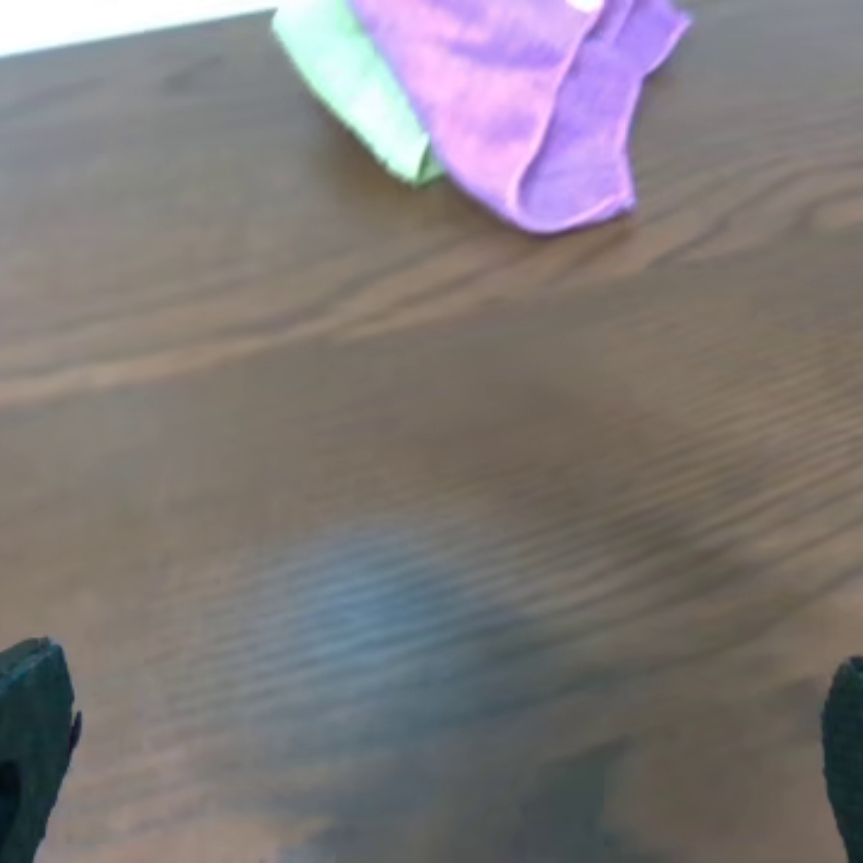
shift to point the jaws at the purple cloth at (523, 70): 3.5 centimetres to the right / 7.2 centimetres up
required lateral move for the lime-green cloth at (332, 49): left
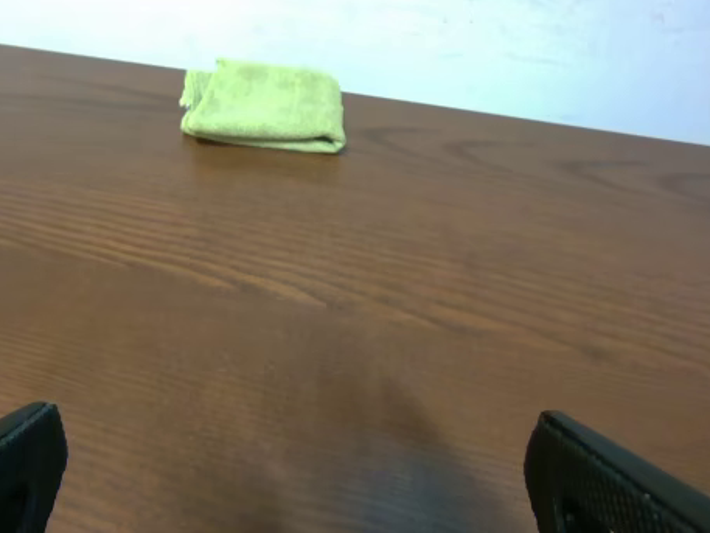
required lateral move for the lime-green cloth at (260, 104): left
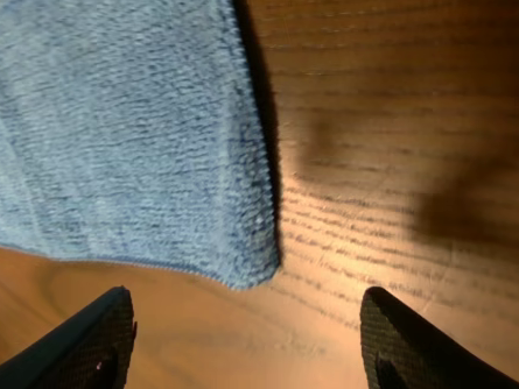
required lateral move for the cloth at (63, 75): left
